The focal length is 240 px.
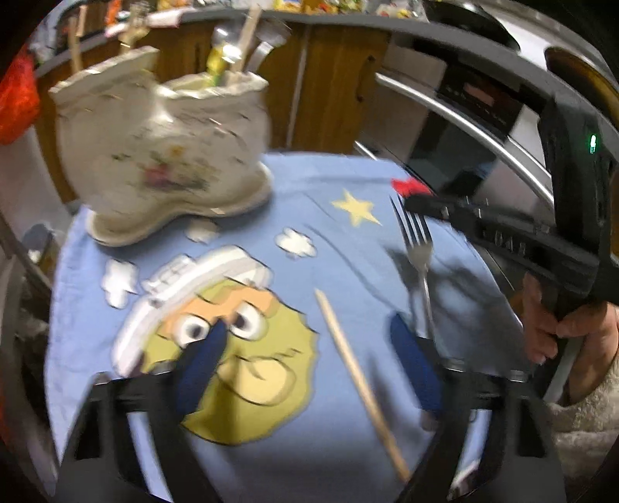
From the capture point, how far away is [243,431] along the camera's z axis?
0.354ft

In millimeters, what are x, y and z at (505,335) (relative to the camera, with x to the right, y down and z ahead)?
(204, 83, 175)

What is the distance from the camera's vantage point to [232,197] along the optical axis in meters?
0.187

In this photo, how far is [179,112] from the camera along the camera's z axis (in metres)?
0.118

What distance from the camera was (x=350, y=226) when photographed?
0.230 m

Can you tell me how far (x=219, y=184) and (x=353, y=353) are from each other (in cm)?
15.7

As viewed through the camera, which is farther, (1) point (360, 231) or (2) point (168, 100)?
(1) point (360, 231)

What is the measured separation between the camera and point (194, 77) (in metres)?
0.145

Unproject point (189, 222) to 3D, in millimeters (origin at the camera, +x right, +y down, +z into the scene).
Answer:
(-109, -30, 195)

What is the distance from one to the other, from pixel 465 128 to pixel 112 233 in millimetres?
524

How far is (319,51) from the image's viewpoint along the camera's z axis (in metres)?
0.654

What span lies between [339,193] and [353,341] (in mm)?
162

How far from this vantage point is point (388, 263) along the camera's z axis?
20.9 cm

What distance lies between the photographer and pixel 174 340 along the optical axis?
5.25 inches

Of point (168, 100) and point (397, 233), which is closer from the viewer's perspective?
point (168, 100)

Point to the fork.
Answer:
(416, 240)

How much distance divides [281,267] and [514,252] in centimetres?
16.2
